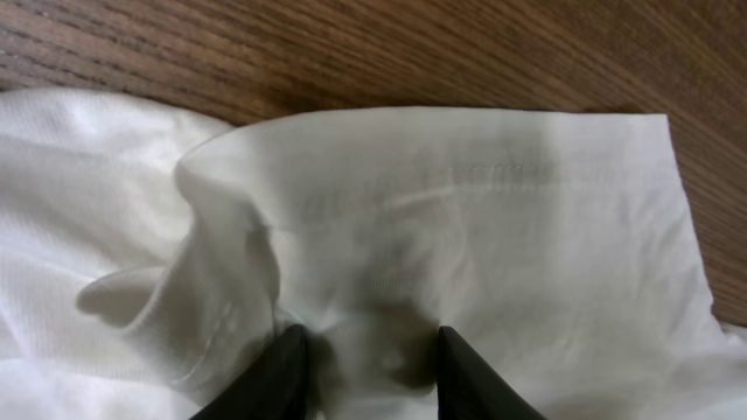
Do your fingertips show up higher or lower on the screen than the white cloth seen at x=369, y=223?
lower
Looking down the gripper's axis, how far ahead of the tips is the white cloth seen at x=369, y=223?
1.3 centimetres
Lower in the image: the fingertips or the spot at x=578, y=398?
the spot at x=578, y=398
